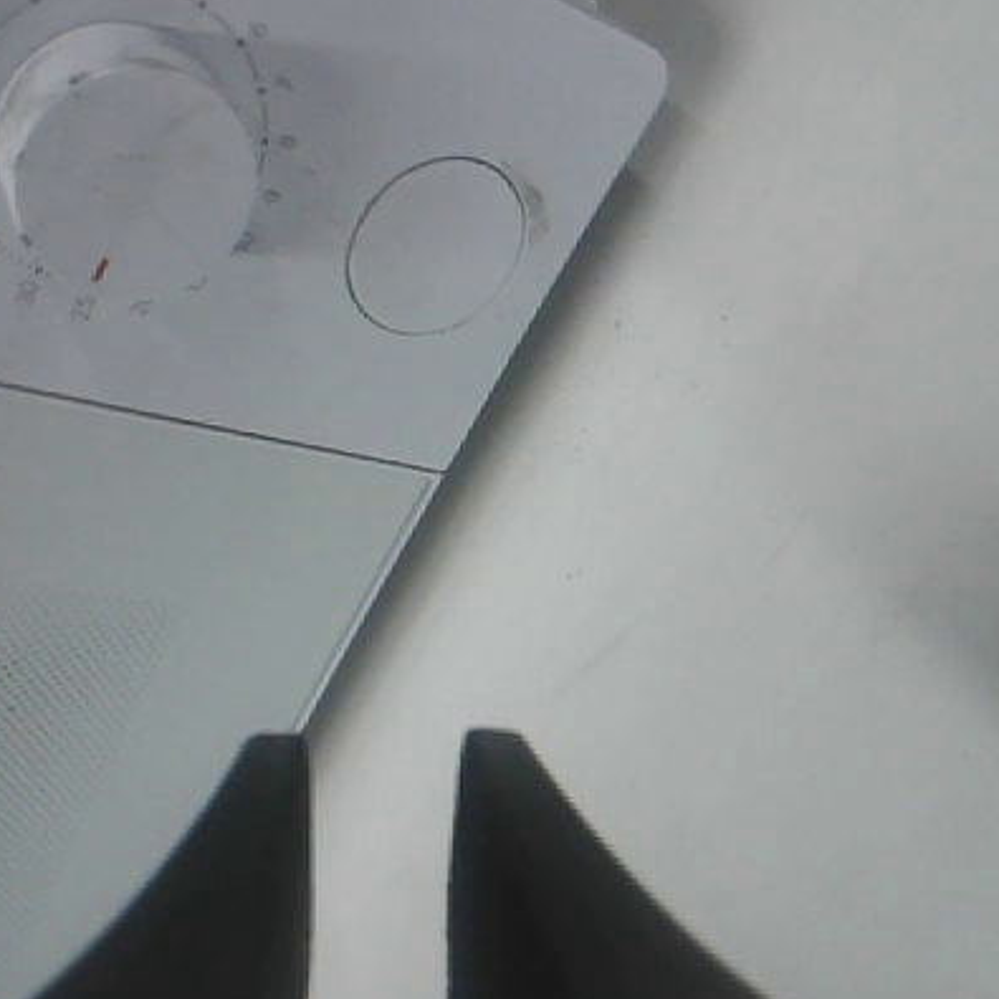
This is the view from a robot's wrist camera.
Prompt: Check whether the width of the round button at pixel (436, 244) is under 2 centimetres.
(1) Yes
(2) No
Response: (2) No

Prompt: Please report the distance between the lens and the round button at pixel (436, 244).
(1) 61.3 centimetres
(2) 23.2 centimetres
(3) 37.7 centimetres
(4) 14.3 centimetres
Response: (2) 23.2 centimetres

